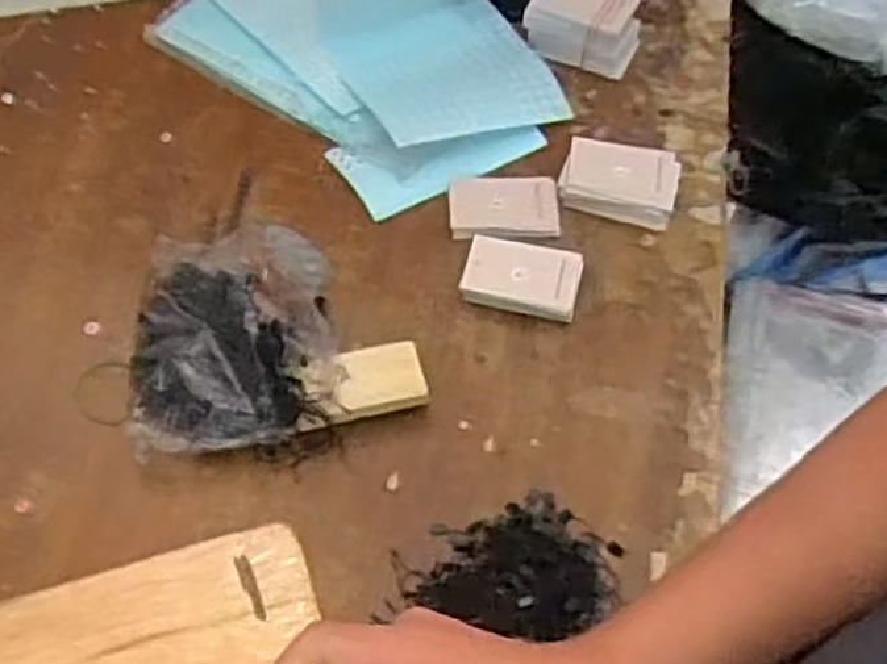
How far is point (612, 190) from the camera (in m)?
0.77
